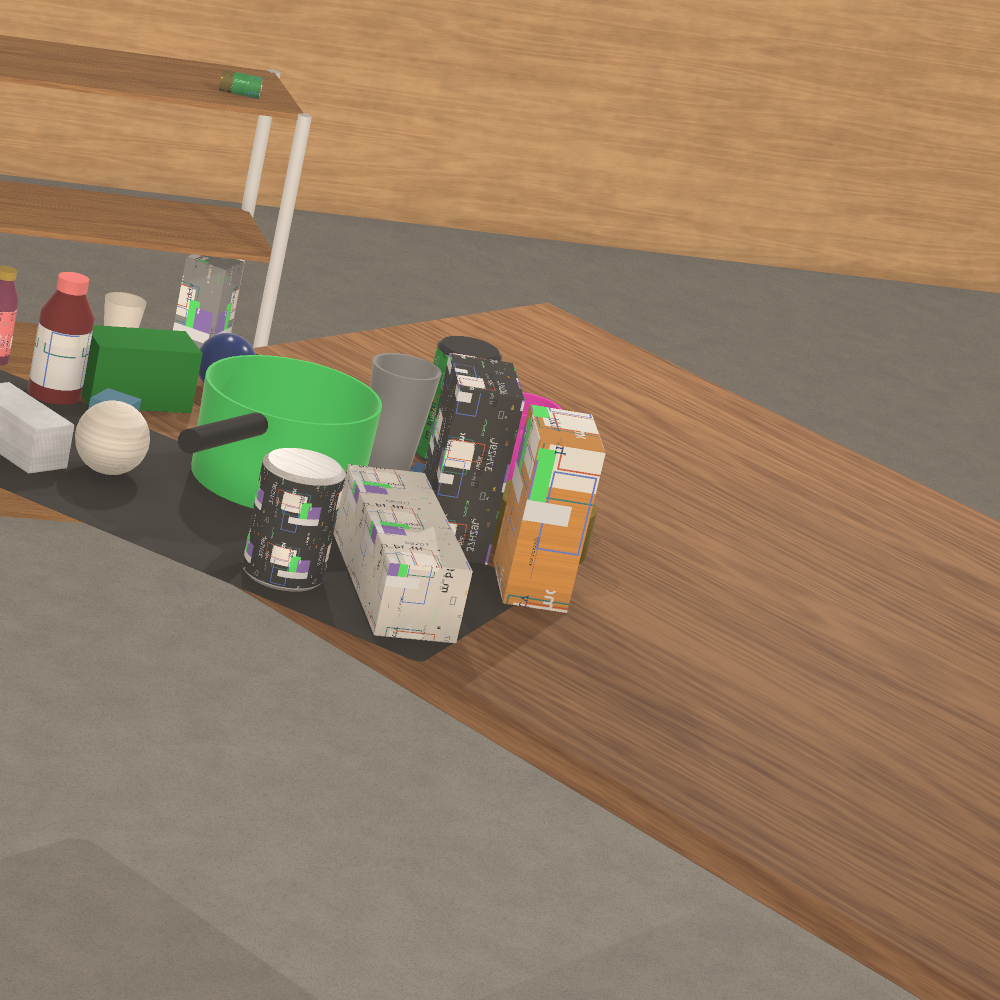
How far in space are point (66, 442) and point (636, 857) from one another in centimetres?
149.6

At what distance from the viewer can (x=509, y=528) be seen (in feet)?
9.21

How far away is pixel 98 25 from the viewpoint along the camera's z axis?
6.21 m

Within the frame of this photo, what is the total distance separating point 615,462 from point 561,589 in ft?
1.39

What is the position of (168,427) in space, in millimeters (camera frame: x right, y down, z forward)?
(-326, -71, 3008)

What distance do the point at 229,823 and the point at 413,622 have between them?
53.70 inches

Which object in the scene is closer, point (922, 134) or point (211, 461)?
point (211, 461)

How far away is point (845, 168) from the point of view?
268.19 inches

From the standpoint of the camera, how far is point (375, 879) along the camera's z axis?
3906 millimetres

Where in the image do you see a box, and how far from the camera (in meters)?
[402,554], 2.653 meters

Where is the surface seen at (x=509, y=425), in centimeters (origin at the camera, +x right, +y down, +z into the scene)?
(0.9, -6.8, 280.3)

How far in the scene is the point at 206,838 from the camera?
3911 mm

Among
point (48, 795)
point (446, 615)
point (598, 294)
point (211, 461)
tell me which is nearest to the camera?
point (446, 615)

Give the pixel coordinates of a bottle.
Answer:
[62, 342]

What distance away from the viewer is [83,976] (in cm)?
355.0

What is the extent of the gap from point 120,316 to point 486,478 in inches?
80.38

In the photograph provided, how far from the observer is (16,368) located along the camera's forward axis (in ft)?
15.20

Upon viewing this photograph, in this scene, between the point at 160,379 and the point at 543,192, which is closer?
the point at 160,379

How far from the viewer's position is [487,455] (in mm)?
2812
